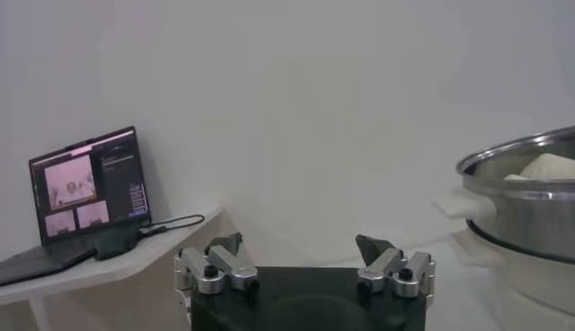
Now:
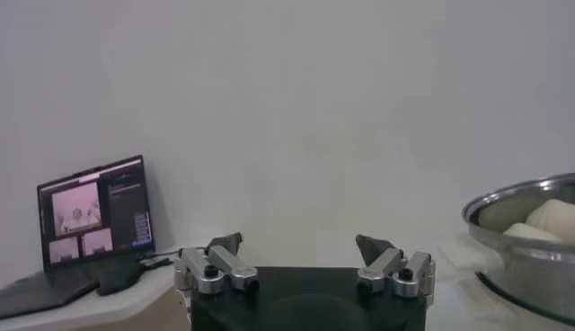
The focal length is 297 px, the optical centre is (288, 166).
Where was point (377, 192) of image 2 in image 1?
[372, 158]
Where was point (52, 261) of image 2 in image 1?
[49, 234]
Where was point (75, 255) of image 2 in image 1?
[72, 228]
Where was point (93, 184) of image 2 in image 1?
[86, 157]
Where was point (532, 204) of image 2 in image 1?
[526, 160]
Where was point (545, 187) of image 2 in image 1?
[540, 142]
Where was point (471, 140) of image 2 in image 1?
[466, 103]
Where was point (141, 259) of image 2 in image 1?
[138, 228]
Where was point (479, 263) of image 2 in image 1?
[471, 209]
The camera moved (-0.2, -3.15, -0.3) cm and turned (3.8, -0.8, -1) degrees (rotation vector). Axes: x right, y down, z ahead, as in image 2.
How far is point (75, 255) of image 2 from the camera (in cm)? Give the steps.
In image 1: (72, 228)
Lens distortion: small
Corrected for the turn = (72, 228) rotated by (-3.8, 0.8, 1) degrees = (74, 244)
Disparity in y = 244 - 255 = -11 px
Pixels from centre = 244 - 166 = 78 px
Depth = (focal length * move down - pixels from centre * move ahead) / disparity = (297 * (-3.15) - 78 * (-0.3)) / (-11) = (-935.55 - (-23.4)) / (-11) = -912.15 / (-11) = 82.9 cm
